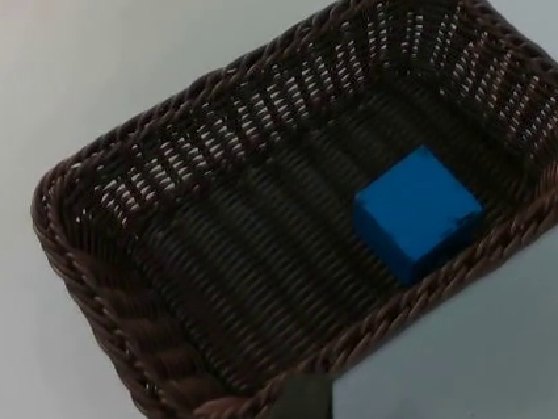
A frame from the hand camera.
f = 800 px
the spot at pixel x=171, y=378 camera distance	39.7 cm
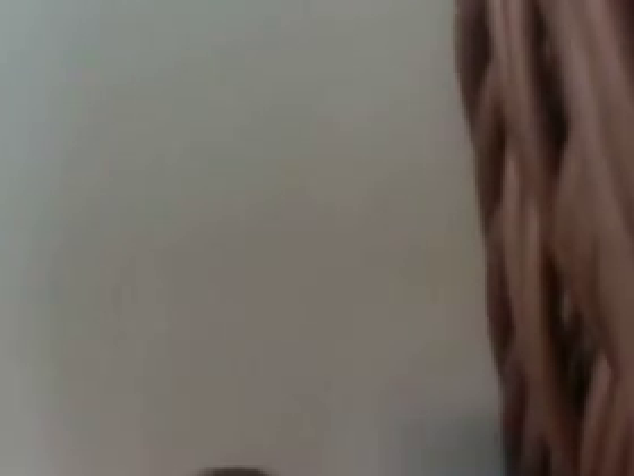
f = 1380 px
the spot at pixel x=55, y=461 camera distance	12.2 cm
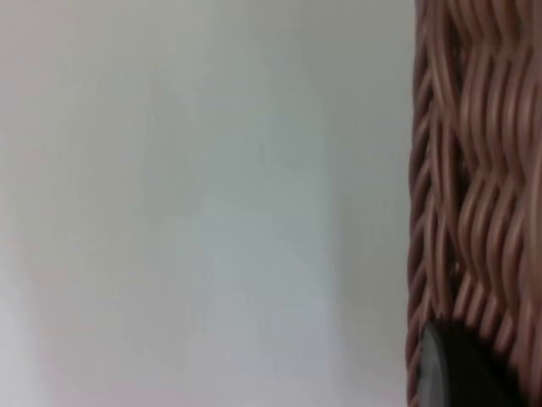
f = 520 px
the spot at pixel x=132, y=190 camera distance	21.4 cm
